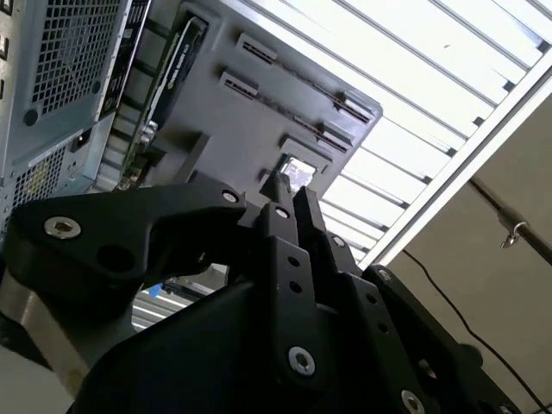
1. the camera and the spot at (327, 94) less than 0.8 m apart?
yes
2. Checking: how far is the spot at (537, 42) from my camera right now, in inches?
About 12.4 in from the camera.
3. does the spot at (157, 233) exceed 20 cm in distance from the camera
no
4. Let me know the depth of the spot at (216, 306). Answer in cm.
Around 7.5 cm.
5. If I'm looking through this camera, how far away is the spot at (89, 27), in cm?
Around 21.9 cm.
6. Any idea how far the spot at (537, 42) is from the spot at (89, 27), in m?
About 0.379 m apart.
